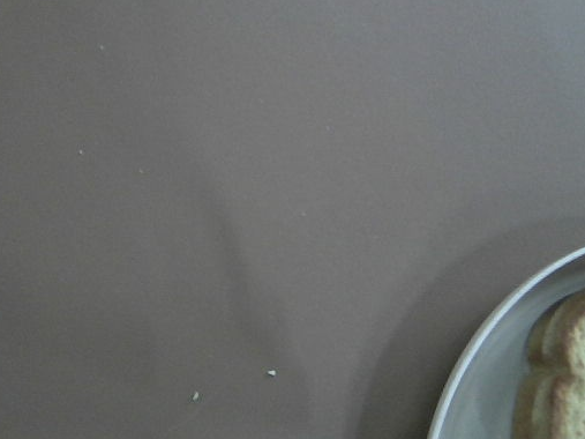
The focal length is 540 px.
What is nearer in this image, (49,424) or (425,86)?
(49,424)

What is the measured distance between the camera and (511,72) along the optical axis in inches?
8.66

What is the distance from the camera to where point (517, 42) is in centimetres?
22.1

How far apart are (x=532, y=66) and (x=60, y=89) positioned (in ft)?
0.616

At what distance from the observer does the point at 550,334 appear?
0.181m

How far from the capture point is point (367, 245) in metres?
0.209

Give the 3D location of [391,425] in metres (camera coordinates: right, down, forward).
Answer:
(0.038, 0.079, 0.207)

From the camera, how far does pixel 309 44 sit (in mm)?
209

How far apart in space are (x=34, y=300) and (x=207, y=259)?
0.199ft

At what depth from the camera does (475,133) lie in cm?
21.7

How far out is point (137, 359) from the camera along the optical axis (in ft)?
0.643

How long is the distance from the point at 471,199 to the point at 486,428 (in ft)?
0.287

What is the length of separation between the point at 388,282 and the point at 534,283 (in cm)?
5.3

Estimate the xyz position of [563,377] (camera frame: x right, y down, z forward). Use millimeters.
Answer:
(89, 52, 174)

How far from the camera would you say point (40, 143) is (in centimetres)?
19.4

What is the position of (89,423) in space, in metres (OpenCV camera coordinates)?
(-0.071, 0.071, 0.193)

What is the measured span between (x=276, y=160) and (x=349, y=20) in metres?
0.064

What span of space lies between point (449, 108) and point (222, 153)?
94 mm

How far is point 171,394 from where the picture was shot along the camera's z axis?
0.197 m
